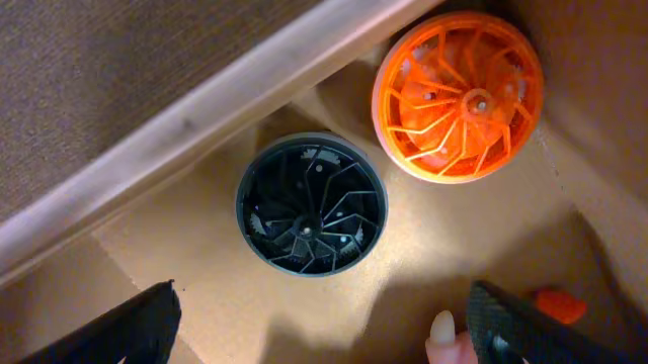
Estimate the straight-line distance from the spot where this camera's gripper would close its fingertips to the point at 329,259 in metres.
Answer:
0.020

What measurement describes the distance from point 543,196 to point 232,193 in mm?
128

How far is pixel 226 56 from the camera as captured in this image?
122 millimetres

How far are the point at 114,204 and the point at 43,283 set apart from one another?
6.0 cm

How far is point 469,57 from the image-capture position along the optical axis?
0.095 m

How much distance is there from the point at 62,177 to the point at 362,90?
13.1 cm

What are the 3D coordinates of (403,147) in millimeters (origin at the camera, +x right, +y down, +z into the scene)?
(25, -11, 105)

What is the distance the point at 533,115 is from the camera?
99mm

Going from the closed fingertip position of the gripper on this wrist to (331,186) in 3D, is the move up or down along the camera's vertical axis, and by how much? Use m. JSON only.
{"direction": "up", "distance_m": 0.032}

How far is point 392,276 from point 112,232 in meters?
0.125

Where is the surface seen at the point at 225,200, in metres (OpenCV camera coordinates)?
(-0.042, 0.008, 0.138)

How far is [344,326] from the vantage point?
15.4cm

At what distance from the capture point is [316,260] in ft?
0.374

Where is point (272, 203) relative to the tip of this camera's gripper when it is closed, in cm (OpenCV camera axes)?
(-1.6, -2.7, 1.4)

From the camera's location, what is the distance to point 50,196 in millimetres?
139

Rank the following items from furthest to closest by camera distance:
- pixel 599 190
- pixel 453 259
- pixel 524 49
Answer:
pixel 453 259, pixel 599 190, pixel 524 49

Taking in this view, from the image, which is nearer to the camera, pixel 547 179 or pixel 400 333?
pixel 547 179

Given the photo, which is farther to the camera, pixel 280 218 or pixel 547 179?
pixel 547 179

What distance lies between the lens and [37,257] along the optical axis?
0.150 meters

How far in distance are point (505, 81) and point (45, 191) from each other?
18.2cm

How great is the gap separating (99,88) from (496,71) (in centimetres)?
14.1

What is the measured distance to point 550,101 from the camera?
0.383ft

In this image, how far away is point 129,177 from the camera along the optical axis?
0.135 meters

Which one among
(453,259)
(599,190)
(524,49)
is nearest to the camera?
(524,49)

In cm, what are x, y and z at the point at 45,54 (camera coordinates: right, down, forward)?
(-10.7, -4.9, 12.4)

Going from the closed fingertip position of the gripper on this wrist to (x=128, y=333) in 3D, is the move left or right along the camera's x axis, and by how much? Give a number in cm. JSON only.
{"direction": "left", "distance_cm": 4.3}

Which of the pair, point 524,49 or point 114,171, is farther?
point 114,171
